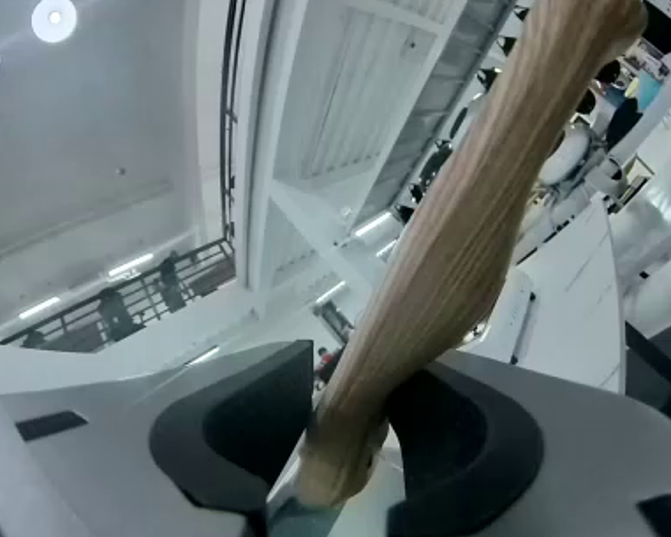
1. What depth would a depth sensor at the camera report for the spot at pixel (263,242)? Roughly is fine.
approx. 3.0 m
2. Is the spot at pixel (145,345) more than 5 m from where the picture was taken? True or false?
false
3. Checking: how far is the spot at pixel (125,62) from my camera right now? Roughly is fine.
approx. 2.3 m
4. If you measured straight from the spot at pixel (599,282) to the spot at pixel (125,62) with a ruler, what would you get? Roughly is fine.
approx. 4.5 m
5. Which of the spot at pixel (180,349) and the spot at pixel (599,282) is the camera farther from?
the spot at pixel (180,349)
